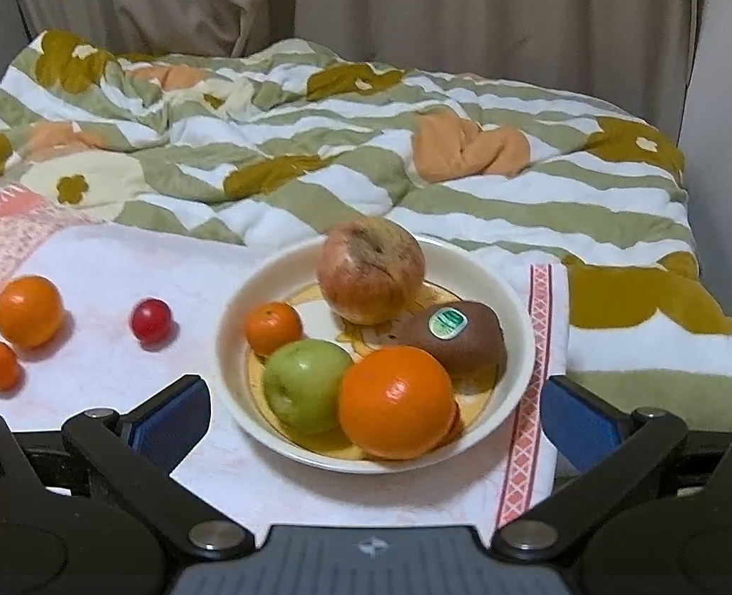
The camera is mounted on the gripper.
Q: the depth at the small tangerine at (272, 327) in mm? No need to be exact. Reply in plain English.
A: The camera is separated from the small tangerine at (272, 327) by 330 mm.
Q: What's the z-distance of the red apple at (370, 269) from the camera in mm? No need to be exact. Reply in plain English.
A: The red apple at (370, 269) has a depth from the camera of 326 mm.
Q: whats closer to the camera the red cherry tomato at (149, 319) or the surface at (653, 440)
Reply in plain English.
A: Of the two, the red cherry tomato at (149, 319) and the surface at (653, 440), the one nearest the camera is the surface at (653, 440).
Q: Could you figure out which of the green apple at (307, 387) and the cream plate at (514, 315) is farther away? Reply in plain English.
A: Between the green apple at (307, 387) and the cream plate at (514, 315), the greater distance from the camera belongs to the cream plate.
Q: Work out which of the kiwi at (460, 340) and the surface at (148, 504) is closer to the camera. Reply in plain English.
A: Between the surface at (148, 504) and the kiwi at (460, 340), the nearer to the camera turns out to be the surface at (148, 504).
Q: Find the distance between the small tangerine at (272, 327) and the surface at (148, 504). Give it in mm. No need to be exact. Reply in plain English.
A: distance from the small tangerine at (272, 327) to the surface at (148, 504) is roughly 266 mm
Q: Nearer to camera: the surface at (705, 339), or the surface at (210, 85)? Reply in plain English.
A: In the comparison between the surface at (705, 339) and the surface at (210, 85), the closer to the camera is the surface at (705, 339).
